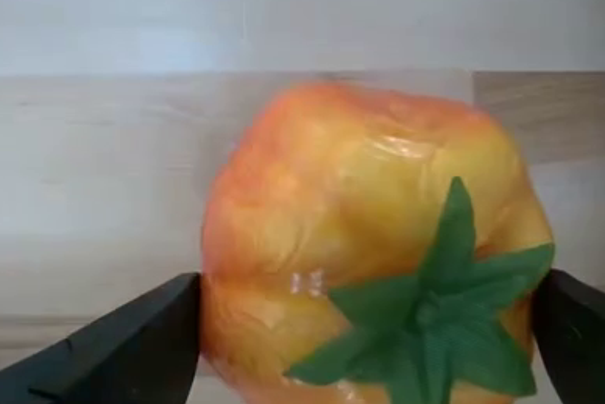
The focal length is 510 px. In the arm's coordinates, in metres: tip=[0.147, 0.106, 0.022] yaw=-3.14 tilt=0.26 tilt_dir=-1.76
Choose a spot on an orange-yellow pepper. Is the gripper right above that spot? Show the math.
Orange-yellow pepper: at (360, 264)
Going straight down, the gripper lands at: (370, 296)
Error right in the image ~ -0.004 m
Error up in the image ~ 0.010 m
Image right, in the arm's axes = (cos(yaw), sin(yaw)) = (cos(-3.14), sin(-3.14)) = (-1.000, -0.002)
Image up, in the arm's axes = (-sin(yaw), cos(yaw)) = (0.002, -1.000)
Move = error right * image right + error up * image up = -0.004 * (-1.000, -0.002) + 0.010 * (0.002, -1.000) = (0.004, -0.010) m
Goal = tip + move = (0.147, 0.106) + (0.004, -0.010) = (0.151, 0.096) m
Distance to move = sqrt(0.004**2 + (-0.010)**2) = 0.011 m
Lined up (within 0.02 m)? 0.011 < 0.02, so yes
